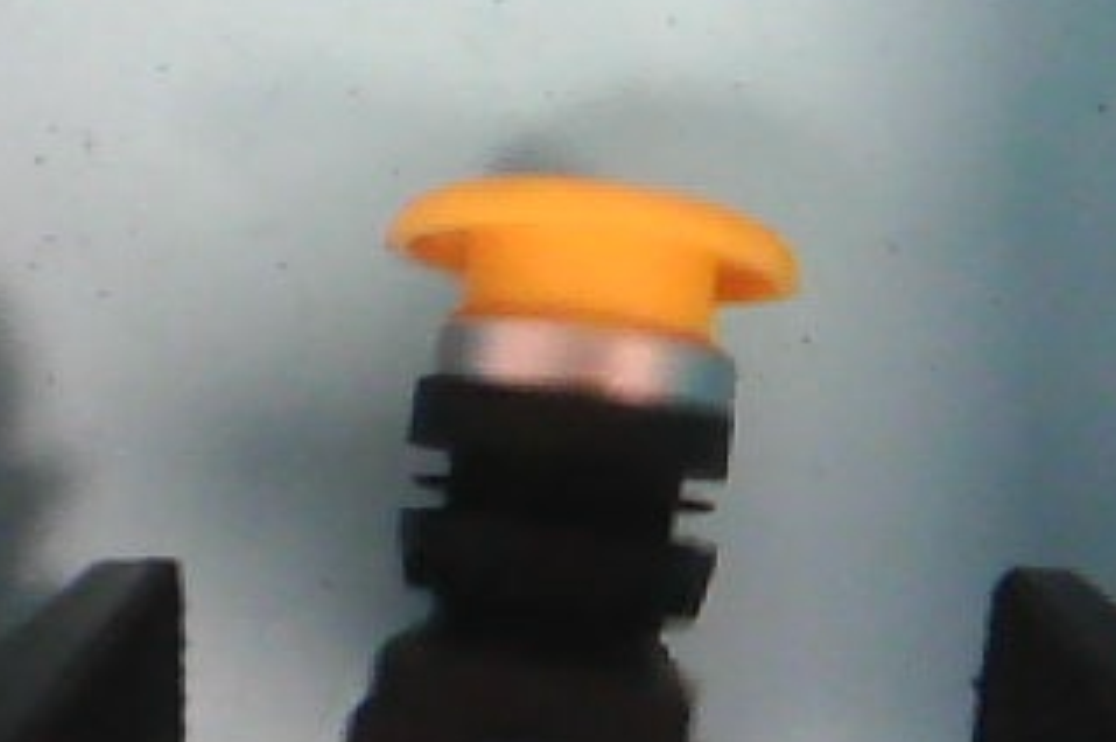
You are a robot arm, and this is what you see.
What size is the yellow-capped button at x=551, y=246 along its longest edge? Use meters. Leave out the unit.
0.039

will need to grip the yellow-capped button at x=551, y=246, how wide is it
Use meters. Leave out the unit.
0.012

